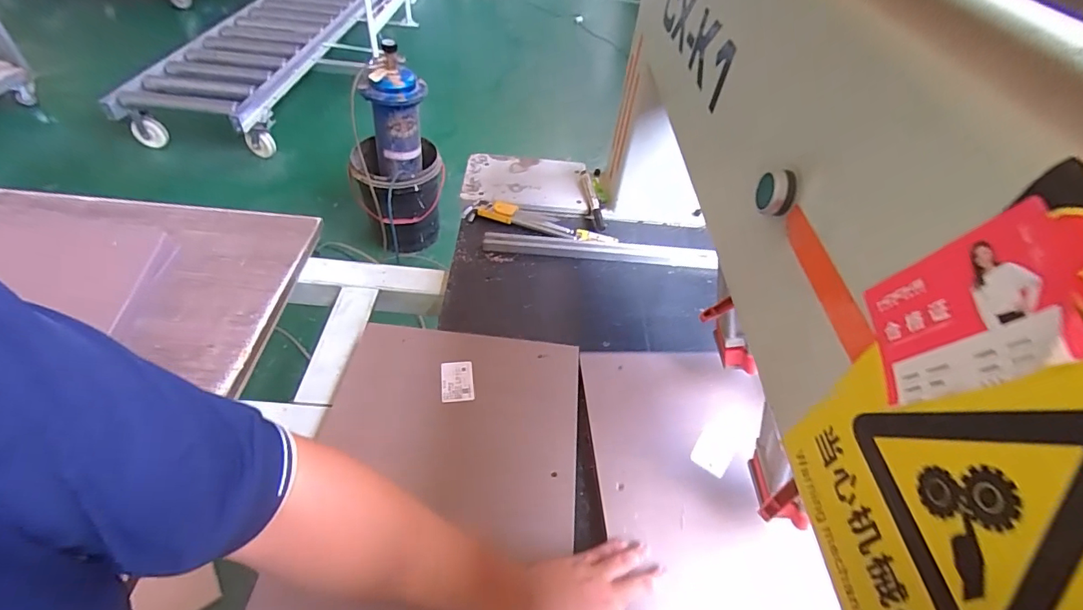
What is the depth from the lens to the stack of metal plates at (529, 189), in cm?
96.3
